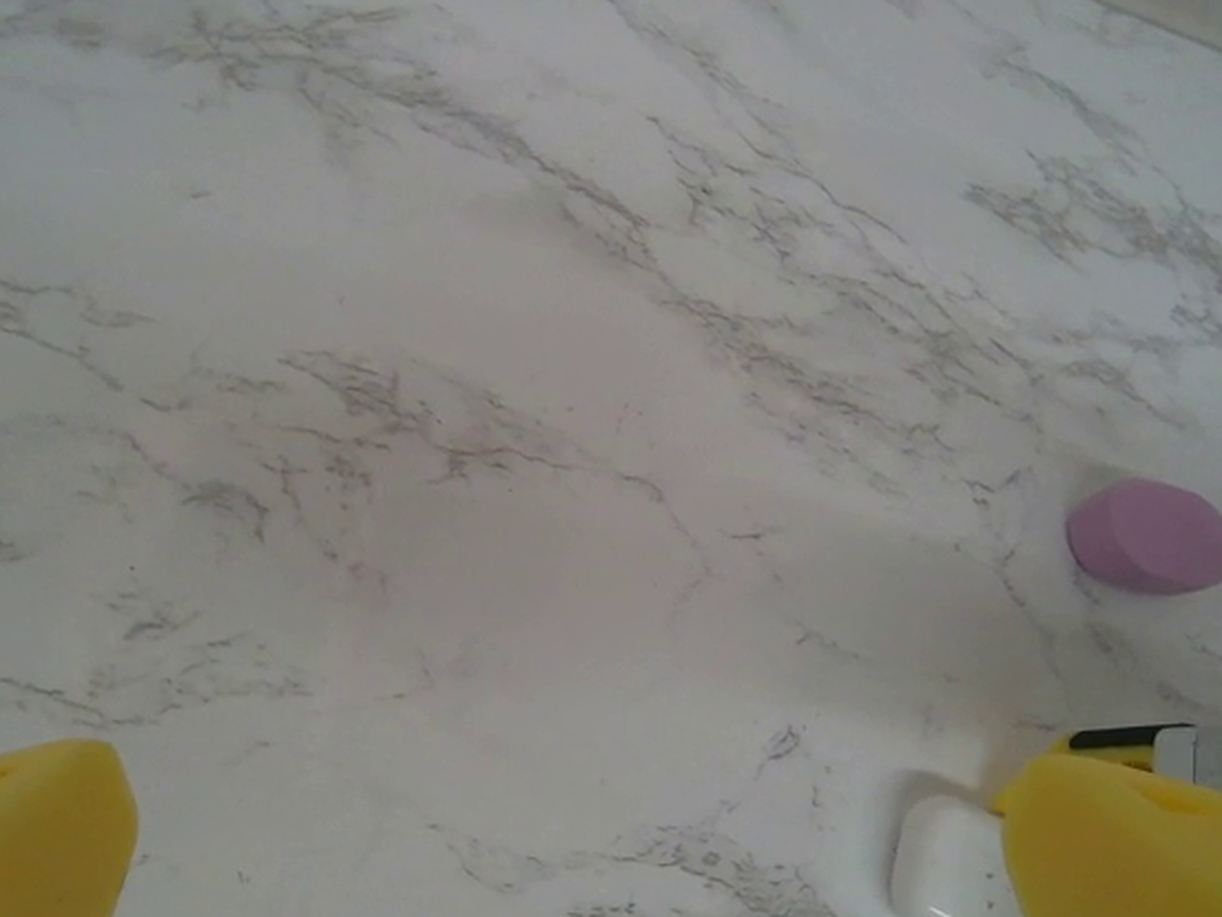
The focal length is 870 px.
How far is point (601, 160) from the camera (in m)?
0.338
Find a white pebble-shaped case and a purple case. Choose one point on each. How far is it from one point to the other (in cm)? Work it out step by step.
White pebble-shaped case: pixel (959, 878), depth ≈ 26.0 cm
Purple case: pixel (1147, 537), depth ≈ 32.1 cm
Difference in the image plane ≈ 14.3 cm
Depth difference = 32.1 − 26.0 = 6.1 cm
Straight-line distance = √(difference in the image plane² + depth difference²) = √(14.3² + 6.1²) = 15.5 cm
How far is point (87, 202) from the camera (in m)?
0.275
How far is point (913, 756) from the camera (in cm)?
29.3
